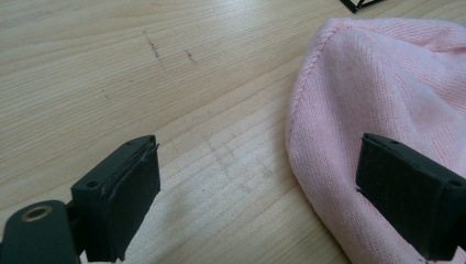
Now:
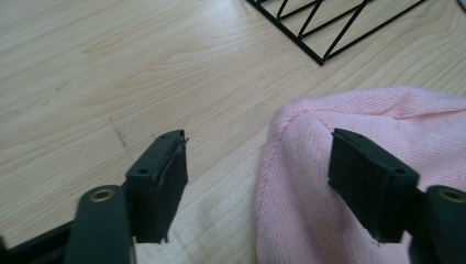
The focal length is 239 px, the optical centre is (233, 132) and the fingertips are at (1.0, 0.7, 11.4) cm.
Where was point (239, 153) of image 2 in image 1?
[270, 76]
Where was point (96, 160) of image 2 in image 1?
[128, 64]
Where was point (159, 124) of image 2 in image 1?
[193, 42]
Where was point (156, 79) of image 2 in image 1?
[191, 3]
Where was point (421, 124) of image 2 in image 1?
[456, 57]
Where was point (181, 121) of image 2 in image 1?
[215, 42]
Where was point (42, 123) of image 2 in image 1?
[74, 26]
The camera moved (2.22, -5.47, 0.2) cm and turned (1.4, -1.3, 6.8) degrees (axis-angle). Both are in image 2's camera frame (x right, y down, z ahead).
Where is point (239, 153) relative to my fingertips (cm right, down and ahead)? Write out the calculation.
Same point in image 1: (270, 76)
Lens distortion: small
Without the rotation = (270, 76) rotated by (-1.4, 1.3, -6.8) degrees = (269, 78)
Disparity in y = 78 − 153 = -75 px
Pixels from centre = 78 − 132 = -54 px
Depth = (focal length × move down − pixels from centre × move ahead) ÷ disparity = (239 × (-5.47) − (-54) × 0.2) ÷ (-75) = (-1307.33 − (-10.8)) ÷ (-75) = -1296.53 ÷ (-75) = 17.3 cm
Right of the camera = (x − centre x) × depth ÷ focal length = (239 − 233) × 17.3 ÷ 239 = 0.4 cm
Down from the camera = (y − centre y) × depth ÷ focal length = (153 − 132) × 17.3 ÷ 239 = 1.5 cm
From the fingertips = (right, down, depth) − fingertips = (0.4, 1.5, 17.3) − (1.0, 0.7, 11.4) = (-0.6, 0.8, 5.9) cm
Is that point where the fingertips would close? no
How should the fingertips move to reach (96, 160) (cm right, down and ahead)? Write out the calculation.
Same point in image 1: (128, 64)
Lens distortion: small
Without the rotation = (128, 64) rotated by (-1.4, 1.3, -6.8) degrees = (128, 83)
Disparity in y = 83 − 160 = -77 px
Pixels from centre = 83 − 132 = -49 px
Depth = (focal length × move down − pixels from centre × move ahead) ÷ disparity = (239 × (-5.47) − (-49) × 0.2) ÷ (-77) = (-1307.33 − (-9.8)) ÷ (-77) = -1297.53 ÷ (-77) = 16.9 cm
Right of the camera = (x − centre x) × depth ÷ focal length = (96 − 233) × 16.9 ÷ 239 = -9.7 cm
Down from the camera = (y − centre y) × depth ÷ focal length = (160 − 132) × 16.9 ÷ 239 = 2.0 cm
From the fingertips = (right, down, depth) − fingertips = (-9.7, 2.0, 16.9) − (1.0, 0.7, 11.4) = (-10.7, 1.3, 5.5) cm
Is that point where the fingertips would close? no
